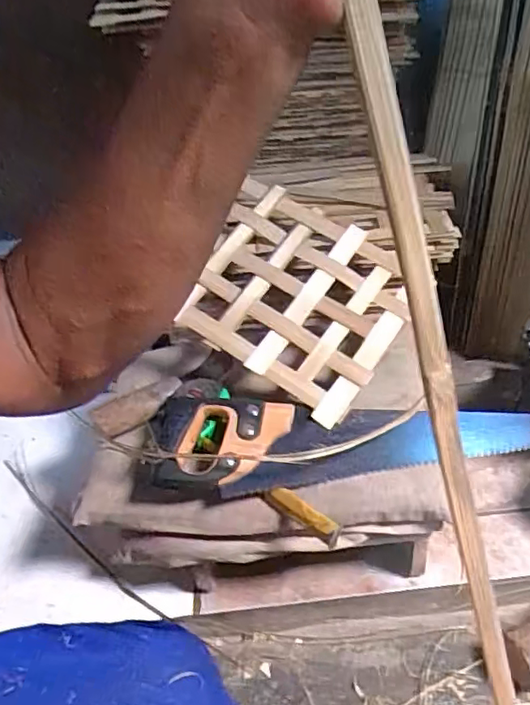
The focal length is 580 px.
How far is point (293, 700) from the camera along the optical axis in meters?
0.634

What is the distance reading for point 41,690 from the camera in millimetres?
416

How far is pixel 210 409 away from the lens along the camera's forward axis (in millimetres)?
641

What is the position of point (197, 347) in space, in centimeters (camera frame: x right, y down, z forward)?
(-9.0, -0.6, 79.5)

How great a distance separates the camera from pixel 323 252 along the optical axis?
737mm

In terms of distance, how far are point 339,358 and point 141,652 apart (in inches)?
14.45

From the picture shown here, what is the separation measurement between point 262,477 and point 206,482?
5.9cm

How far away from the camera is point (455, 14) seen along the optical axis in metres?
0.967

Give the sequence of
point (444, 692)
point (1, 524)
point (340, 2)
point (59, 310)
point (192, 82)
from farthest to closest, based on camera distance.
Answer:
point (1, 524), point (444, 692), point (59, 310), point (192, 82), point (340, 2)

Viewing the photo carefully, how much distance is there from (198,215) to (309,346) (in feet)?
1.314

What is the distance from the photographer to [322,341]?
2.217ft

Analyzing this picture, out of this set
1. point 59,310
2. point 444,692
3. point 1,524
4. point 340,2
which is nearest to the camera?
point 340,2

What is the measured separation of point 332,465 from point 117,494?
0.231m

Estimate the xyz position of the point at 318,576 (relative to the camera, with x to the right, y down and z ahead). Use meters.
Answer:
(0.066, 0.272, 0.688)

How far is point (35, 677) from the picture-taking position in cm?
42.3

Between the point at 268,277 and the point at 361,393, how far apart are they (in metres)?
0.187

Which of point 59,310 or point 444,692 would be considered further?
point 444,692

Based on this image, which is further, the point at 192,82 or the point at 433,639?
the point at 433,639

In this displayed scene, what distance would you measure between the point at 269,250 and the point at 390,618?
0.485 metres

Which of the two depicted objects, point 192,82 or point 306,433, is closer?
point 192,82

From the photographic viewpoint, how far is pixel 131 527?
62.2cm

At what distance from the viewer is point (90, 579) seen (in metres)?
0.708

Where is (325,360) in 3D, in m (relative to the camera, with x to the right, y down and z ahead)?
(0.072, 0.010, 0.675)
